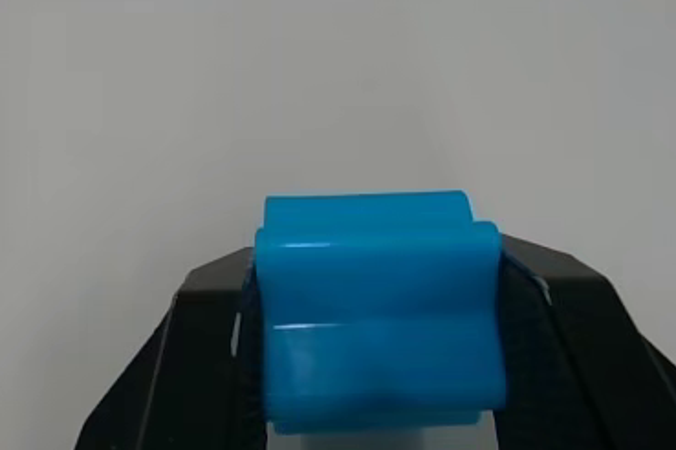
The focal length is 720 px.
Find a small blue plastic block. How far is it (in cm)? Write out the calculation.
Location: (378, 310)
Edges: (376, 195), (385, 429)
Size in pixels = sqrt((385 - 376)^2 + (429 - 195)^2) = 234 px
True size ≈ 2.8 cm
Depth = focal length * true size / size in pixels = 720 * 2.8 / 234 = 8.6 cm
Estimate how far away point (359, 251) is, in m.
0.08
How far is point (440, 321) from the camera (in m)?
0.09
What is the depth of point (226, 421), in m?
0.06
